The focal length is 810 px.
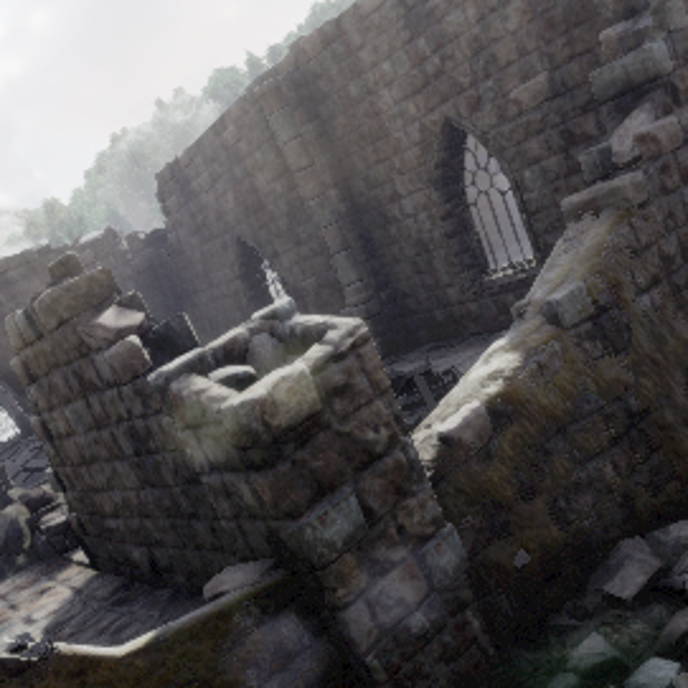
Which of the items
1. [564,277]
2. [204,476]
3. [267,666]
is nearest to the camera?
[267,666]

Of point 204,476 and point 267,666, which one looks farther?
point 204,476

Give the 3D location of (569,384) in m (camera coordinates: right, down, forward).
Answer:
(2.33, 0.49, 8.73)

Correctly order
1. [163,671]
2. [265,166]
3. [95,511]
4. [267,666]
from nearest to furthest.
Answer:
[163,671], [267,666], [95,511], [265,166]

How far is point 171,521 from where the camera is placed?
29.9 feet

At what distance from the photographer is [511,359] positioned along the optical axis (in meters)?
8.61

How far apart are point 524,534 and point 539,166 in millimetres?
9173

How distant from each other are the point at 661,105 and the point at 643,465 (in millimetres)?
4183

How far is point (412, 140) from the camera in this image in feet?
57.4

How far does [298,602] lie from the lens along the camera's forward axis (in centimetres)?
638

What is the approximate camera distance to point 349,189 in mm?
19408

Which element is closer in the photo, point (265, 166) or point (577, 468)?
point (577, 468)

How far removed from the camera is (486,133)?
16.1m

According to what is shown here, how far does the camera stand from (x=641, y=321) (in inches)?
378

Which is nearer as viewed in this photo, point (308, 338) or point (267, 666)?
point (267, 666)

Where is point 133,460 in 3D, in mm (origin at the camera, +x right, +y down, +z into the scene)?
(-2444, 1371, 9139)

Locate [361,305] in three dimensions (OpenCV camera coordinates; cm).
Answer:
(36, -74, 1953)

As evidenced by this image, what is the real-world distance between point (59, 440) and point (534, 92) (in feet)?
32.2

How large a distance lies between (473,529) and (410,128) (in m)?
11.4

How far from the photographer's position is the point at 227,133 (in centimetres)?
2172

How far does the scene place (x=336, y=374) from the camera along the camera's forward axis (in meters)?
6.50

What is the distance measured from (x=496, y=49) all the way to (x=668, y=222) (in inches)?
253

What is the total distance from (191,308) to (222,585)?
21.3m
